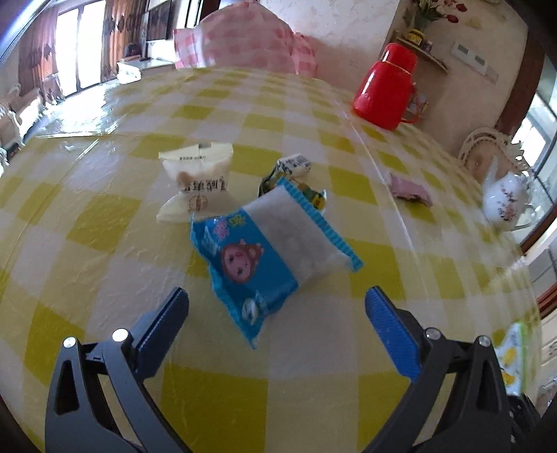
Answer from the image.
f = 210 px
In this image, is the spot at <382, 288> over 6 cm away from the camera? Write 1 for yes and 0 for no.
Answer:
1
